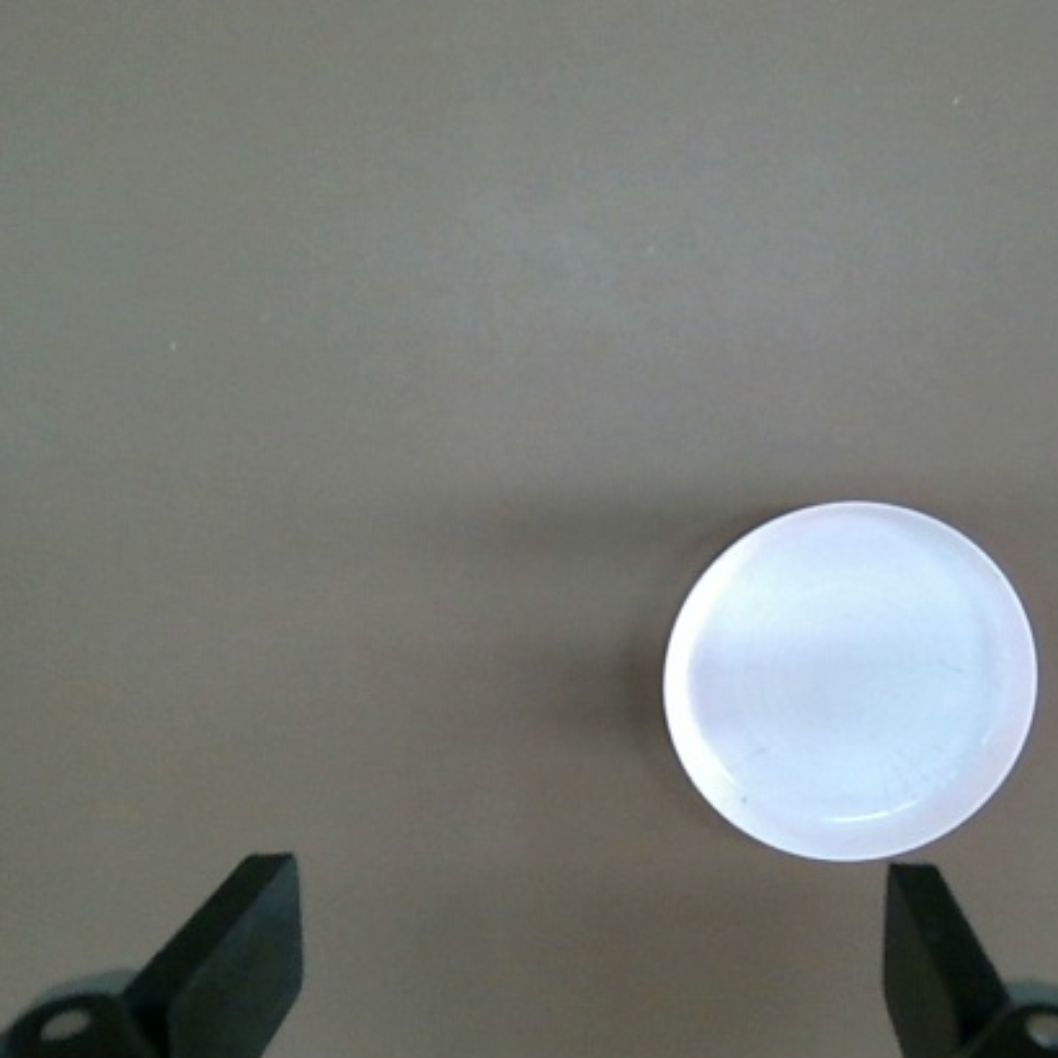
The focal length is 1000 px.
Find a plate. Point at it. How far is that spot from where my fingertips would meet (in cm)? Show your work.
Where the fingertips would meet: pixel (601, 886), depth ≈ 16.4 cm
Plate: pixel (852, 672), depth ≈ 51.4 cm
Ahead = object depth − fingertip depth = 51.4 − 16.4 = 35.0 cm
Right of the fingertips ≈ 10.6 cm
Down from the fingertips ≈ 1.7 cm
Distance = √(ahead² + right² + down²) = √(35.0² + 10.6² + 1.7²) = 36.6 cm
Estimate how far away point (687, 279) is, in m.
0.489
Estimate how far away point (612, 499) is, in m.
0.504
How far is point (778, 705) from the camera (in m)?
0.516
